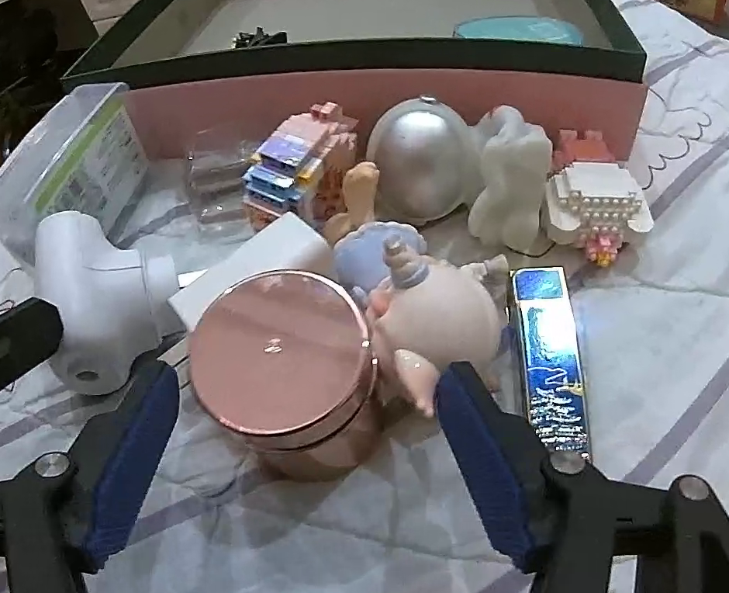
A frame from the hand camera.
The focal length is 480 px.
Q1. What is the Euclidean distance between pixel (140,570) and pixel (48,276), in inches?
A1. 4.0 inches

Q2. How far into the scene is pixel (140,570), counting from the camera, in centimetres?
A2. 12.2 centimetres

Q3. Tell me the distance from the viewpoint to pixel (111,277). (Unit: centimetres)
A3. 14.1 centimetres

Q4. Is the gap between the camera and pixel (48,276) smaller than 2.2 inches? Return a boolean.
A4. false

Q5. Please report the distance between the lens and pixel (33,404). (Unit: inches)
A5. 6.1 inches

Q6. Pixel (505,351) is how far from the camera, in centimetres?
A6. 15.6 centimetres

